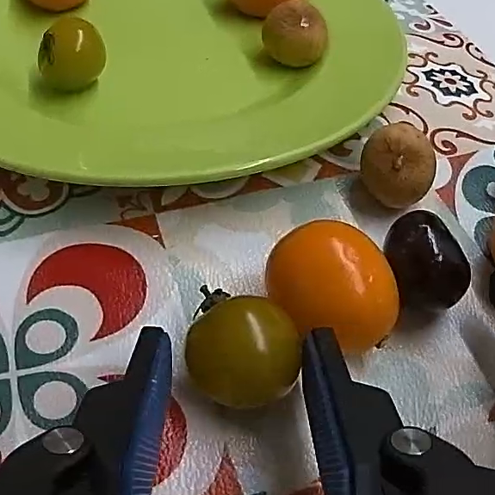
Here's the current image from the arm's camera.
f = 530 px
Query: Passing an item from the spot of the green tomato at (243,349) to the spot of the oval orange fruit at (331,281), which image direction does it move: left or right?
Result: Right
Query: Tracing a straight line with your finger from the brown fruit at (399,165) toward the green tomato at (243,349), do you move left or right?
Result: Left
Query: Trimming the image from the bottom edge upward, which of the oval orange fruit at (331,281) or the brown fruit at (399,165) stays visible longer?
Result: The brown fruit
